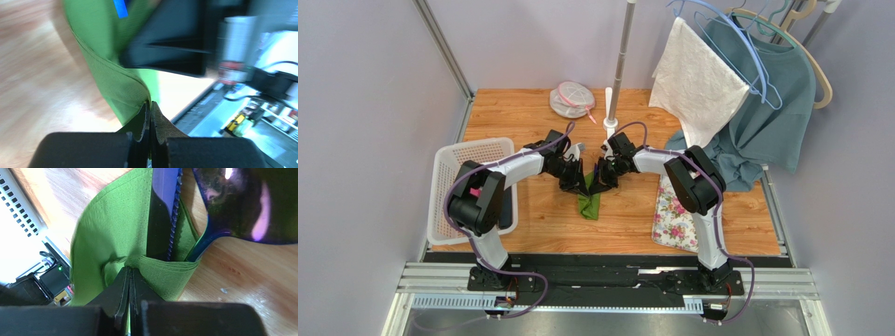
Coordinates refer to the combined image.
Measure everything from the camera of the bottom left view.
left or right for the utensils located at (164, 183)
(1) right (2) left
-> (1) right
Need depth of the utensils located at (164, 183) from the camera.
(1) 4.5in (2) 1.8in (3) 7.0in (4) 2.9in
-> (4) 2.9in
Is the glossy rounded bowl located at (245, 196) to the gripper's left or to its right?
(1) left (2) right
-> (2) right
